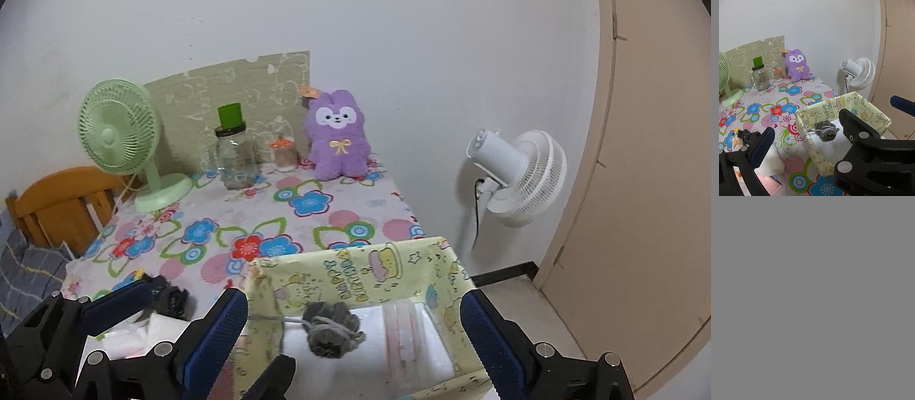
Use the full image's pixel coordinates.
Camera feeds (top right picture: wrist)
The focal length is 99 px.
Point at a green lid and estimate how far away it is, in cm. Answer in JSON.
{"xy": [757, 61], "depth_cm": 42.2}
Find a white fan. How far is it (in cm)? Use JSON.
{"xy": [859, 73], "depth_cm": 69.7}
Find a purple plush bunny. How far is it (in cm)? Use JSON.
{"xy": [797, 65], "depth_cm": 54.4}
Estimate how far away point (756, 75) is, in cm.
44.4
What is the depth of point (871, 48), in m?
0.879
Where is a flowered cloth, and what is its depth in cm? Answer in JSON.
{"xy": [766, 103], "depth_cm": 41.0}
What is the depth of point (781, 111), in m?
0.368
